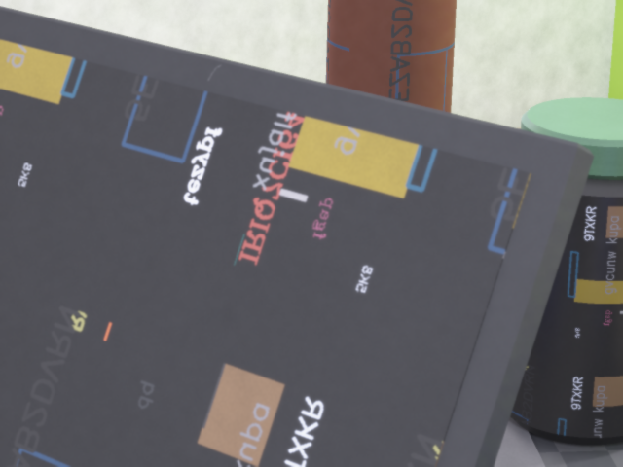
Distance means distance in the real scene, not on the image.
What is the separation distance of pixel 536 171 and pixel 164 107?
0.11 meters

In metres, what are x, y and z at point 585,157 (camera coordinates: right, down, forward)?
(0.059, -0.017, 0.427)

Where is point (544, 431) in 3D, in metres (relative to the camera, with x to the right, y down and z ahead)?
(0.088, 0.075, 0.748)

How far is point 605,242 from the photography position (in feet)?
2.35

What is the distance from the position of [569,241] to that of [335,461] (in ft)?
0.98

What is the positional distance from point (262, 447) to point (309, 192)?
6.0 cm

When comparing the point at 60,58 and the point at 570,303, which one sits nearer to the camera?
the point at 60,58

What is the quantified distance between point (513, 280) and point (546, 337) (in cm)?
31.5

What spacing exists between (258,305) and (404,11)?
54.4 centimetres

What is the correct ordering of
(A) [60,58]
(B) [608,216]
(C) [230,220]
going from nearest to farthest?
(C) [230,220], (A) [60,58], (B) [608,216]

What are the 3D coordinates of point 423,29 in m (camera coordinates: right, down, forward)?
(0.056, -0.102, 0.992)

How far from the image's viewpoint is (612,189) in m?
0.71

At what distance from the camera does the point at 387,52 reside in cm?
99.2

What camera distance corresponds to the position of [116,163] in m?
0.49

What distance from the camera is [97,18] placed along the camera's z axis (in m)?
3.46

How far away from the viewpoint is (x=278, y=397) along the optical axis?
451 mm

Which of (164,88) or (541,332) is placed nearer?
(164,88)

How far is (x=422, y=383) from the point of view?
43.1cm

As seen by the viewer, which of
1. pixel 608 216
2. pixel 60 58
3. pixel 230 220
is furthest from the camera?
pixel 608 216

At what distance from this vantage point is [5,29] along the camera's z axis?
52.6 cm

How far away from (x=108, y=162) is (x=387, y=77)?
513 millimetres

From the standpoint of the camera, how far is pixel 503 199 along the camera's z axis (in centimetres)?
43.0
